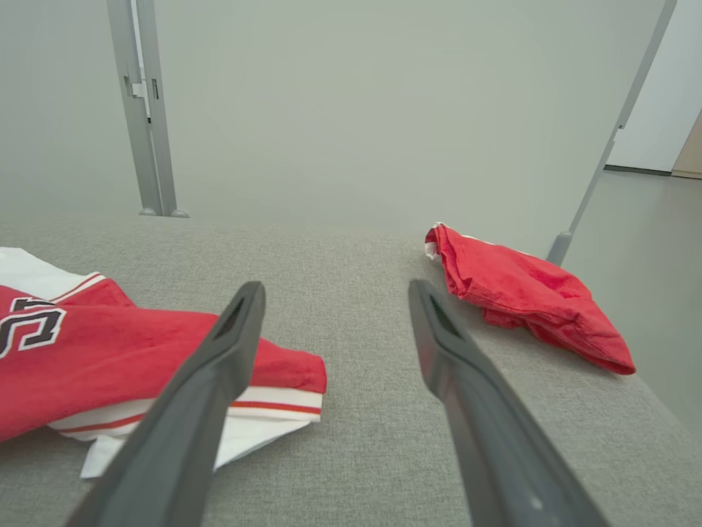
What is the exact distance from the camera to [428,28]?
67.1cm

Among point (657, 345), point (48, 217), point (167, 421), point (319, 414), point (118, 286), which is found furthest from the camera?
point (657, 345)

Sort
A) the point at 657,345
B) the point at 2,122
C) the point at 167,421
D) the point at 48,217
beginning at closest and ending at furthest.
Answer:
the point at 167,421
the point at 48,217
the point at 2,122
the point at 657,345

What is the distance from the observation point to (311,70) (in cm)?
67.7

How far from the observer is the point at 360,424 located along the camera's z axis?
22.9 cm

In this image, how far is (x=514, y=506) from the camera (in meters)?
0.057

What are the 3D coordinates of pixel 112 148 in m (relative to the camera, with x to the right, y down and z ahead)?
(-0.490, -0.235, 0.695)

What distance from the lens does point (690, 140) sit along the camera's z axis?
282.5 cm

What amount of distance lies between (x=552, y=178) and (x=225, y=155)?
73.4 cm

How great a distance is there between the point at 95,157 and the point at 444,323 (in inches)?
33.51

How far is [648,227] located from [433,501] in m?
2.630

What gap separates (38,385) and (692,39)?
3.695m

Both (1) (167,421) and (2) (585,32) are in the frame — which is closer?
(1) (167,421)

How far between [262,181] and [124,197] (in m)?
0.305

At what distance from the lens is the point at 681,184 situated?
2.934m

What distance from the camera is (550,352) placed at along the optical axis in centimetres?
32.1

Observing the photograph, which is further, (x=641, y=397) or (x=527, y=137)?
(x=527, y=137)

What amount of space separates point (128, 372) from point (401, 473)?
160mm

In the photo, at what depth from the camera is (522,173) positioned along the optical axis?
0.841 meters

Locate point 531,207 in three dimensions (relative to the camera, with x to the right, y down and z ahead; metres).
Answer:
(0.425, -0.133, 0.889)

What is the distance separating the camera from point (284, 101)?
69.7 centimetres

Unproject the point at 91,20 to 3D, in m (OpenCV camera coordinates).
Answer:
(-0.458, -0.433, 0.584)

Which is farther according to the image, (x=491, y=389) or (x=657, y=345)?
(x=657, y=345)
